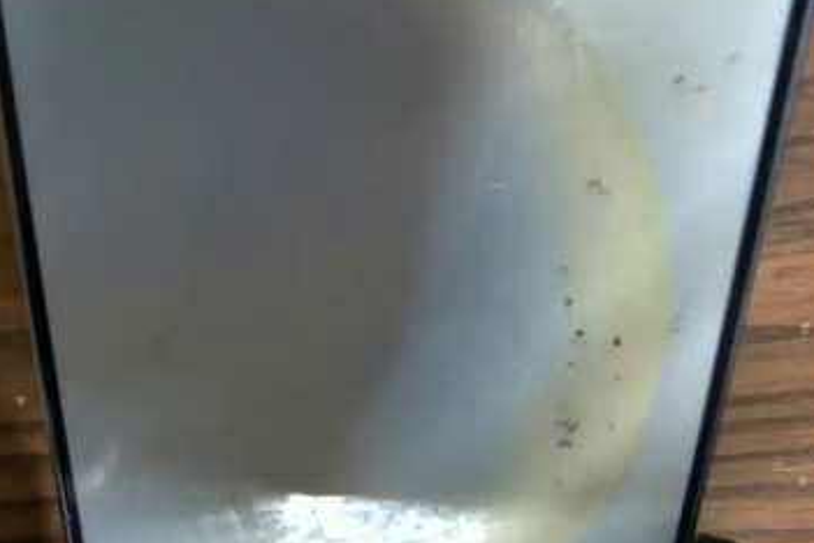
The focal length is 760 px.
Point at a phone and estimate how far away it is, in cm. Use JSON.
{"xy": [397, 117], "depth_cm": 7.3}
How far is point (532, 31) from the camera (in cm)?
7.0
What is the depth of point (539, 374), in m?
0.084
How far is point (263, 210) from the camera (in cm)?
7.7
